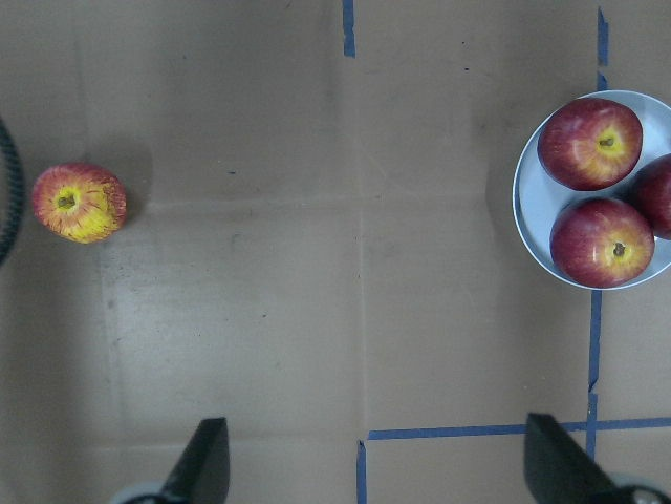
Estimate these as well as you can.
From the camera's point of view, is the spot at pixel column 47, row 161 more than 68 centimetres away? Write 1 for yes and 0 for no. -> 0
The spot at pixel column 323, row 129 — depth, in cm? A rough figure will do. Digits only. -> 46
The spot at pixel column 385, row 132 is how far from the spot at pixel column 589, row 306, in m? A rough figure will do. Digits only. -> 0.26
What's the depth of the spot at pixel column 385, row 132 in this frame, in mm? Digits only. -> 457
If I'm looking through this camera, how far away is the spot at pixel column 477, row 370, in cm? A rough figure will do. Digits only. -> 49
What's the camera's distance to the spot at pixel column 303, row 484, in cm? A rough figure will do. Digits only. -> 50
